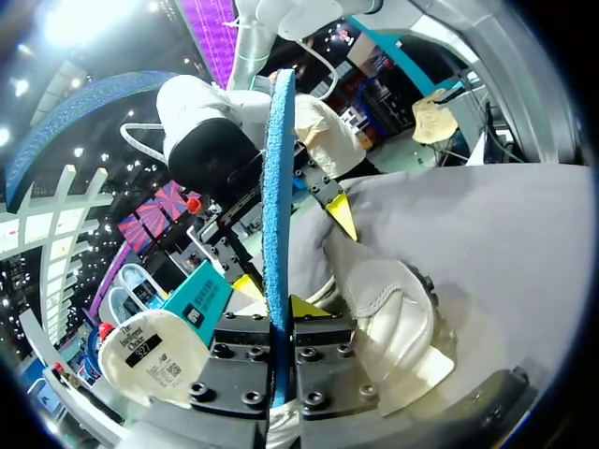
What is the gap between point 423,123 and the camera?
1.517 m

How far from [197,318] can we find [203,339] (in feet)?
0.189

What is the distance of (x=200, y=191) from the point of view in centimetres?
15.4

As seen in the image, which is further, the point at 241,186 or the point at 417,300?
the point at 241,186

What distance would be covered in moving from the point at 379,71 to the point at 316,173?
508.1cm

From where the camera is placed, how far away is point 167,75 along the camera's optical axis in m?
2.891

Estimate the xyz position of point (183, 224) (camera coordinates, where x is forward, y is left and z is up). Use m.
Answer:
(5.545, 3.371, -0.032)

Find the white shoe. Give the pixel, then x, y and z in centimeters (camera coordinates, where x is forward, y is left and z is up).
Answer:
(388, 313), at (8.2, -4.7, -4.4)

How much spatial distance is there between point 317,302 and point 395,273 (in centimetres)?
6.2

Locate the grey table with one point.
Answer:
(505, 243)

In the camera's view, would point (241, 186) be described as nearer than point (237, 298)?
Yes

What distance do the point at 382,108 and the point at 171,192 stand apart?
640.4 cm

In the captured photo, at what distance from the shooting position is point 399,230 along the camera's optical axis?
26.4cm

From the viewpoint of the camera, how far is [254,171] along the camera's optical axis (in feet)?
0.556

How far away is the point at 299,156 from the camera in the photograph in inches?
6.38

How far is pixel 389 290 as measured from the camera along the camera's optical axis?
0.286ft

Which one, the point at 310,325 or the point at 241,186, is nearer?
the point at 310,325

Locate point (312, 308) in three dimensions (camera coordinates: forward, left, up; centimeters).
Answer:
(9.4, -1.0, -4.3)

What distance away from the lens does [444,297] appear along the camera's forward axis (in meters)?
0.126

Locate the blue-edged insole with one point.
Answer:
(278, 168)
